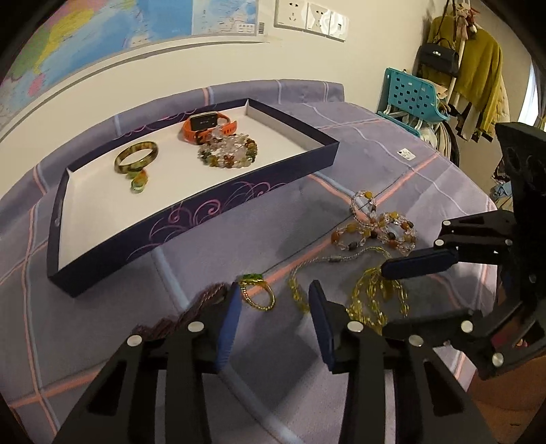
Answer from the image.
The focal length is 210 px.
How far away from the viewer does the spot at pixel (319, 323) sit? -> 91mm.
Quick one: how much further out is the dark blue tray at pixel (205, 212) than the green stone at pixel (256, 290)? -> 23mm.
Give me the range from the camera to the turquoise chair at pixel (413, 96). -> 547mm.
Along the viewing direction, how far away is the spot at pixel (255, 370)? -> 100mm.
Give me the depth of the spot at pixel (287, 315). -> 123mm.
Camera-wise, the spot at pixel (256, 372) or the spot at pixel (149, 209), which is closer? -> The spot at pixel (256, 372).
